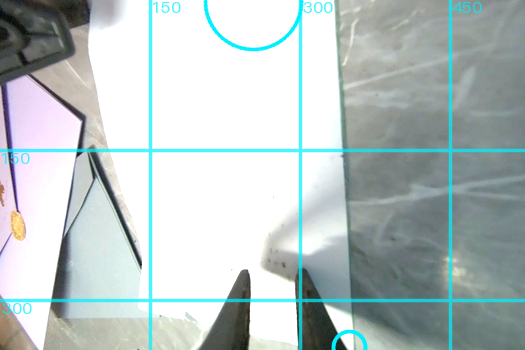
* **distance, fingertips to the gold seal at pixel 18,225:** 23.0 centimeters
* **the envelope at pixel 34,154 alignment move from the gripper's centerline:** 17.7 centimeters to the left; 1.5 centimeters up
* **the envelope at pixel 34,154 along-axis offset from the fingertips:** 8.2 centimeters
